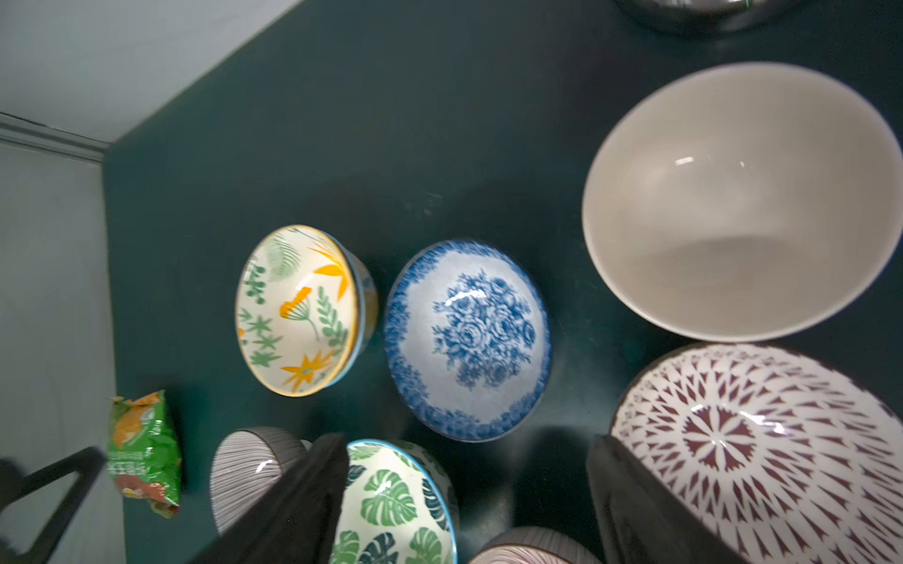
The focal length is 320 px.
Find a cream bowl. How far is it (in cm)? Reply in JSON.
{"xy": [744, 198], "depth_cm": 18.2}
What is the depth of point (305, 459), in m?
0.080
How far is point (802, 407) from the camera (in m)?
0.146
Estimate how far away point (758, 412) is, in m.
0.161
